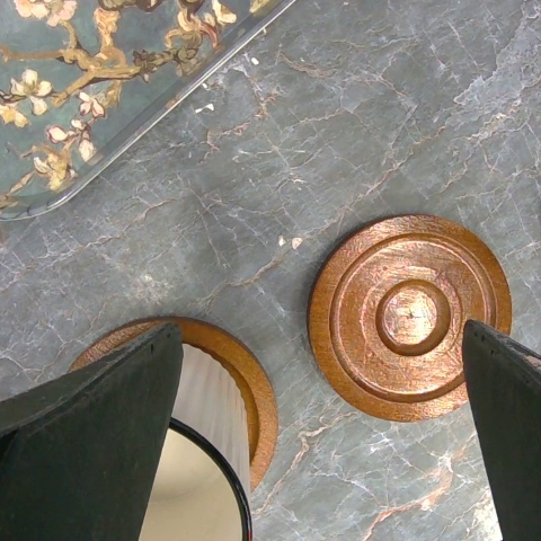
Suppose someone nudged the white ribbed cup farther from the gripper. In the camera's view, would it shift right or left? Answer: Left
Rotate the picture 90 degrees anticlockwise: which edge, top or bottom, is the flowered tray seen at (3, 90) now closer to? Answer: Bottom
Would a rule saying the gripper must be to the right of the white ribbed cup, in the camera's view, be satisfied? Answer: Yes
